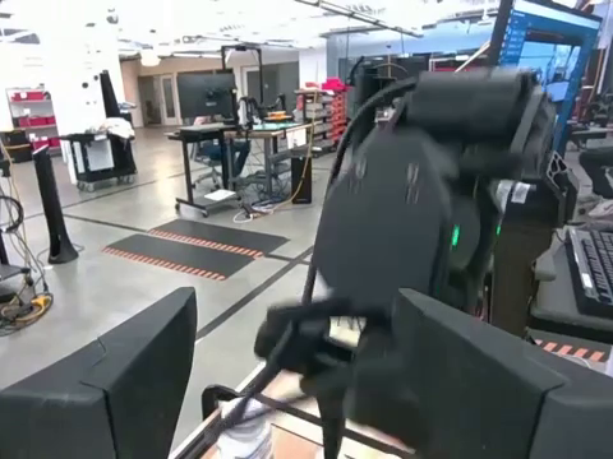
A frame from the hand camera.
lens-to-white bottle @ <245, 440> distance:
37 cm
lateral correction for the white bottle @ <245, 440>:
left
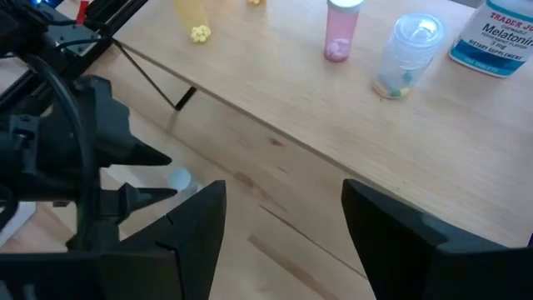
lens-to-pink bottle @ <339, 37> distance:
22 cm
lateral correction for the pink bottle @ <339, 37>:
right
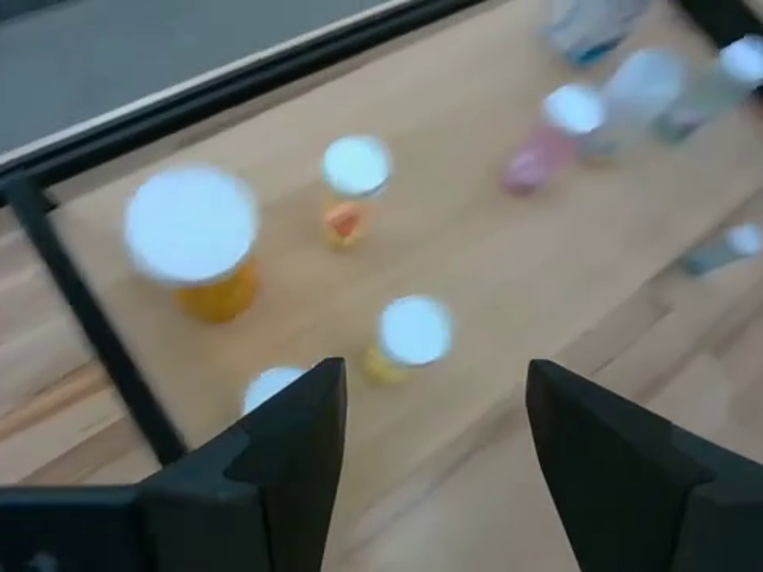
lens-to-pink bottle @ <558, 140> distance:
24 cm
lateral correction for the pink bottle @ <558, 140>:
right
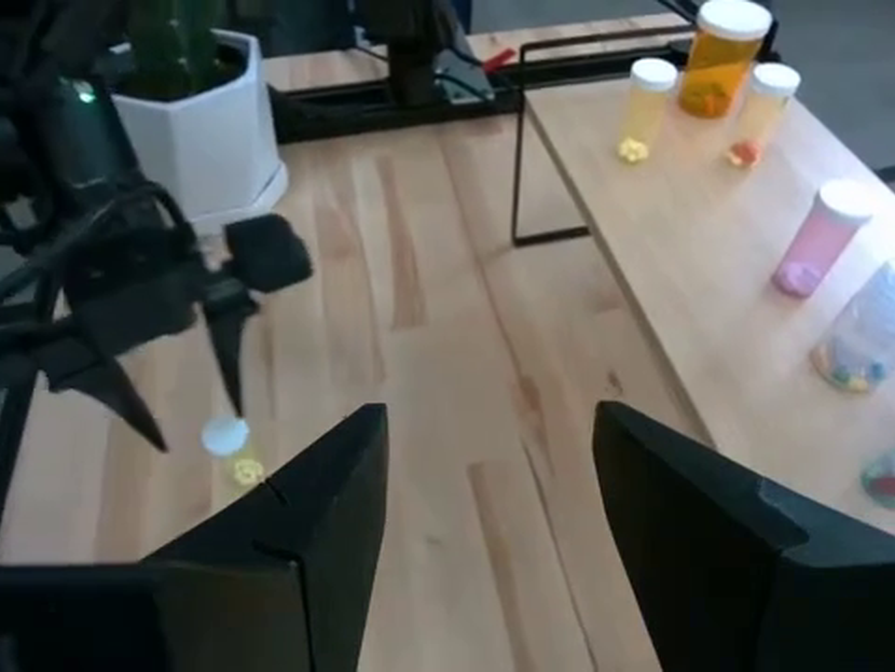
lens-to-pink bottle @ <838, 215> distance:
29 cm
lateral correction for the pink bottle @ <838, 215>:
right
